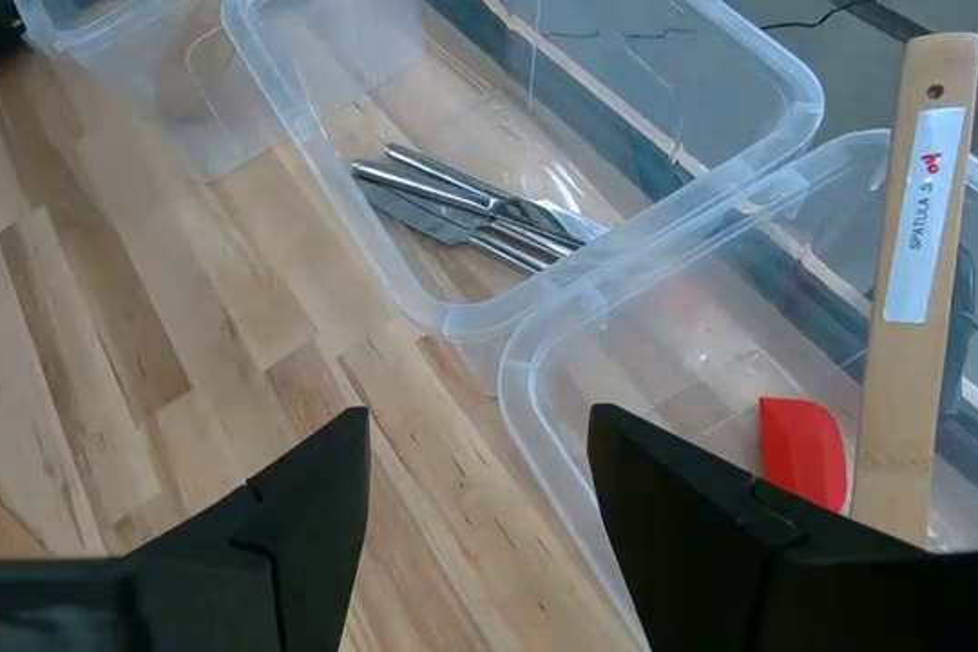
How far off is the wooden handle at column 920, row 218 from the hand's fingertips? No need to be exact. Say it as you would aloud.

Nineteen centimetres

